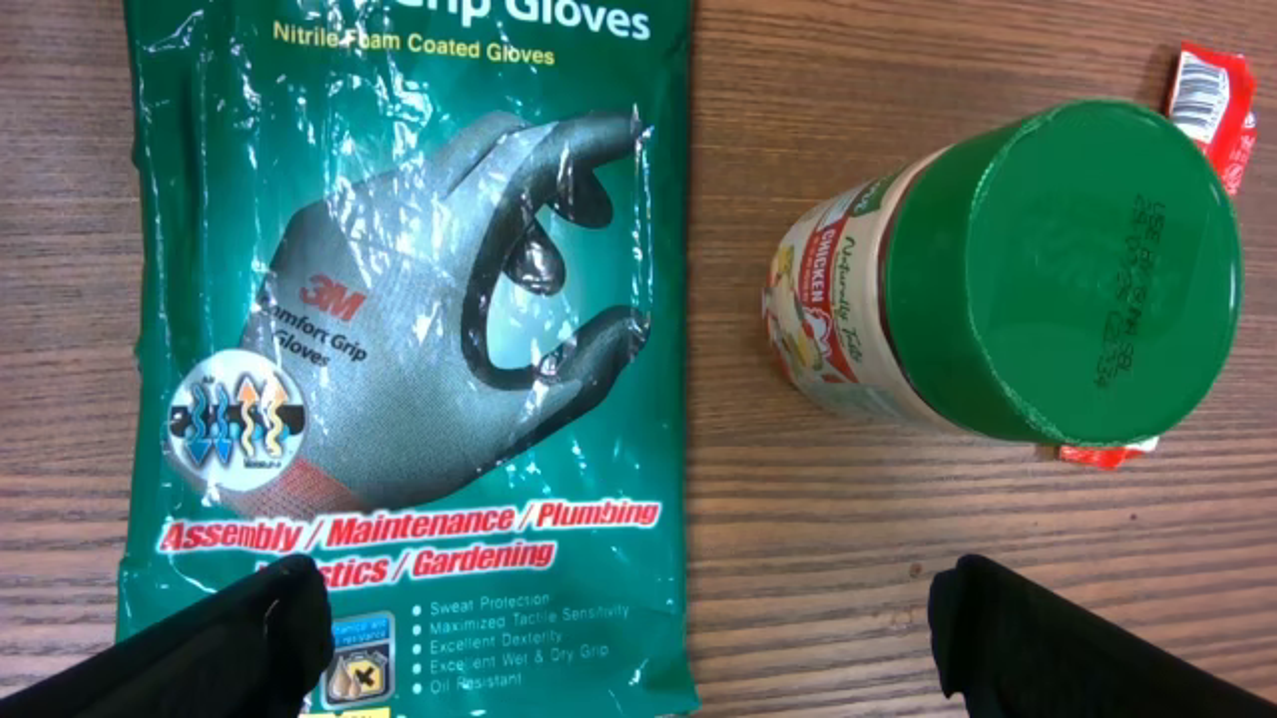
* **nearer to lens (the green glove pack / the green-lidded jar):** The green-lidded jar.
* **the green-lidded jar width:** 5.9 cm.
